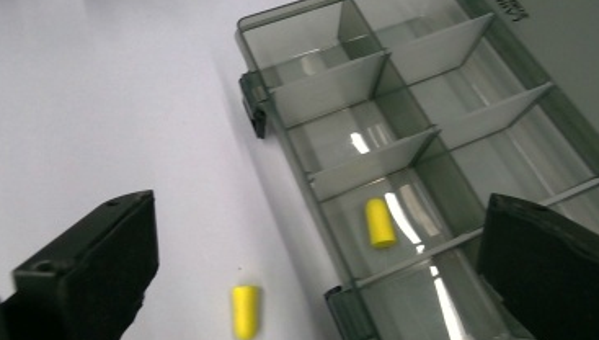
Query: how far is the point at (x=137, y=152) from the box at (x=345, y=134) in real life
a. 122 millimeters b. 248 millimeters
Result: a
Query: The box at (x=345, y=134): more than 370 millimeters from the lens or not?
a. No b. Yes
Result: a
Query: How much distance separates the camera from the point at (x=173, y=247)?
a. 183 millimeters b. 339 millimeters
Result: a
Query: please estimate depth for the point at (x=221, y=87)
a. 343 millimeters b. 531 millimeters c. 824 millimeters d. 221 millimeters
Result: d
Query: Which of the point at (x=222, y=40) and the point at (x=137, y=152) is at the front, depth-wise?
a. the point at (x=137, y=152) b. the point at (x=222, y=40)
Result: a
